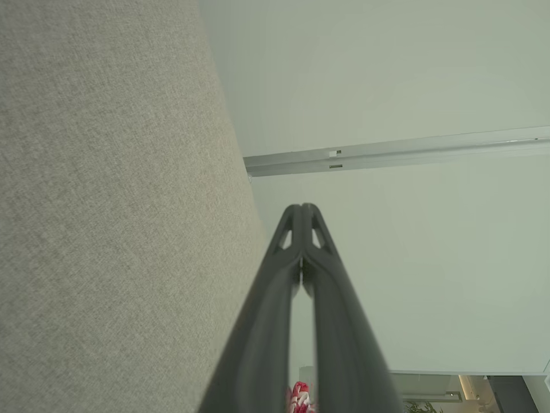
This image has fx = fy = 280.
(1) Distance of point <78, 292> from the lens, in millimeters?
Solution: 154 millimeters
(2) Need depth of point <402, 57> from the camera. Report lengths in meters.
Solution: 0.513 meters
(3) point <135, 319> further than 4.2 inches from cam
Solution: Yep
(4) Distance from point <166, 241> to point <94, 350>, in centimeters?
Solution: 8.3 centimeters
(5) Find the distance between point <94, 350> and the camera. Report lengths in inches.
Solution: 6.3 inches
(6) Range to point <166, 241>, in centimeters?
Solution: 22.2 centimeters
